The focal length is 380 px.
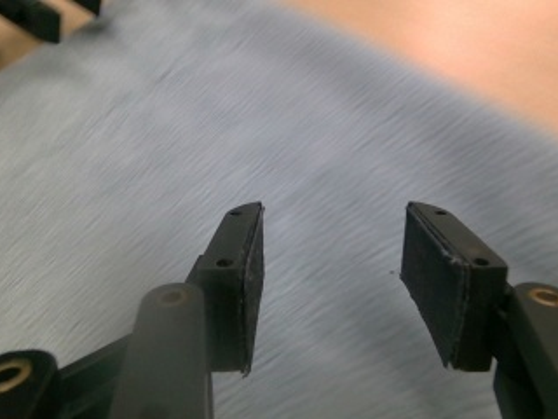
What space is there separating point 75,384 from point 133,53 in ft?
0.86

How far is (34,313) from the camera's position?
0.18 m

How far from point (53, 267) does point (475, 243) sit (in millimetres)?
191

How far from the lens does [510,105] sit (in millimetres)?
182

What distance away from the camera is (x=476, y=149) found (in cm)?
17.7

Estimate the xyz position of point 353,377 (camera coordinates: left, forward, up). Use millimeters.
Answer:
(-28, 138, -62)

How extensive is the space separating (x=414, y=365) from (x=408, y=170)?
89 millimetres

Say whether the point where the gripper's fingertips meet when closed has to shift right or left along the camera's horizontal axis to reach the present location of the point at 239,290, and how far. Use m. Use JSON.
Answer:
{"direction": "left", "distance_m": 0.023}

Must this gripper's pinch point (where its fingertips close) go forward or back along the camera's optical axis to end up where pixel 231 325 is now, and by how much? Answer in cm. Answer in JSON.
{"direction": "back", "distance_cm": 3.6}

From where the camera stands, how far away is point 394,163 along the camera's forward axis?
184 millimetres

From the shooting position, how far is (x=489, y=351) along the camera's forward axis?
0.07 meters

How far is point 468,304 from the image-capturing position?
0.232ft

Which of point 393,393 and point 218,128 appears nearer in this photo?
point 393,393

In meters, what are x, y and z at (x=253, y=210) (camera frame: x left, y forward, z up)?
(0.007, 0.104, 0.000)

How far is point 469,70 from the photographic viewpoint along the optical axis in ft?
0.66

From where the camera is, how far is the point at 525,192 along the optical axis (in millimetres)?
161

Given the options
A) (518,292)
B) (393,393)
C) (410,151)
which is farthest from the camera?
(410,151)

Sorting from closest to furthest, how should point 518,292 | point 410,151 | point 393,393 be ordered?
point 518,292, point 393,393, point 410,151

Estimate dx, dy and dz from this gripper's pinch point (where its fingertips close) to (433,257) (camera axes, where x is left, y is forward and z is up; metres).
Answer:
(-0.019, -0.029, -0.004)

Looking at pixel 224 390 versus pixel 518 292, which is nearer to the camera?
pixel 518 292

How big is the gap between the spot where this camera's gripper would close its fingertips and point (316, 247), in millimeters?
59

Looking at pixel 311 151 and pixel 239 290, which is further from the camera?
pixel 311 151

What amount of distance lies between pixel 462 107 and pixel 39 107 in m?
0.27

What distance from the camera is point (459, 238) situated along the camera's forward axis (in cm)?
7.9

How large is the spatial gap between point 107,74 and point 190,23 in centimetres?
6.9

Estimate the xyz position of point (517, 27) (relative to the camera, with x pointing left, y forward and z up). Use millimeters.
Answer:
(-137, 208, 105)

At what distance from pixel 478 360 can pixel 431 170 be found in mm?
119
